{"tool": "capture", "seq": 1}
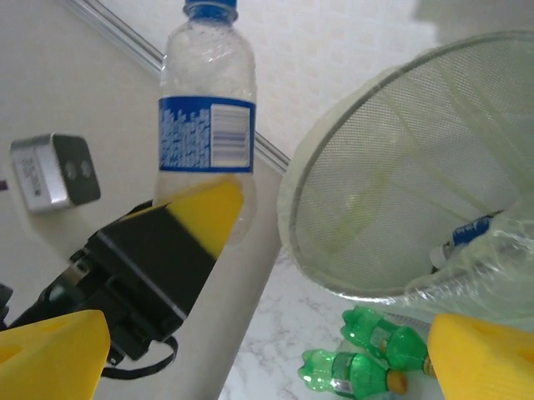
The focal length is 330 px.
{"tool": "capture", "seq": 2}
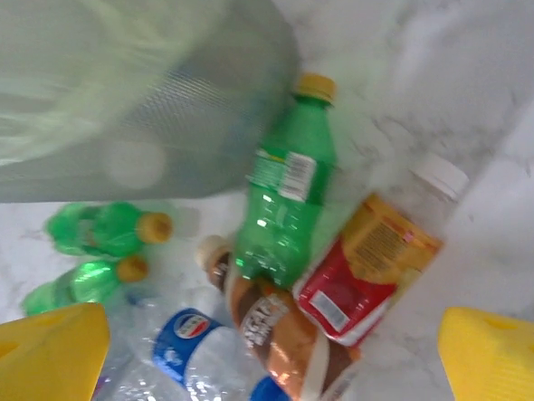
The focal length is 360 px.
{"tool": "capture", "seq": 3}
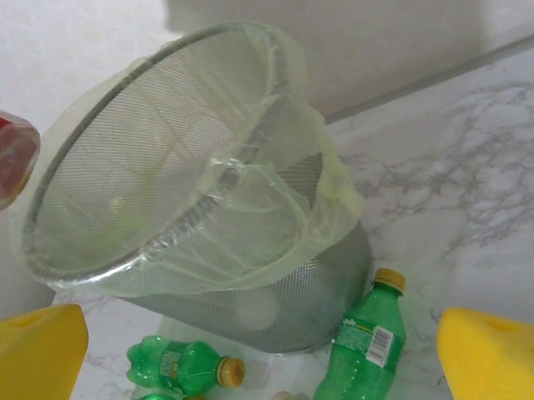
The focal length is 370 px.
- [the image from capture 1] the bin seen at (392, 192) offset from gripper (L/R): right 16.1 cm
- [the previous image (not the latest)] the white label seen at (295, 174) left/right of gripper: right
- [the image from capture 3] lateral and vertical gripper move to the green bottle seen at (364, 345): right 9.2 cm, down 19.7 cm
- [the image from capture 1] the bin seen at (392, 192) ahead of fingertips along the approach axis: 33.0 cm
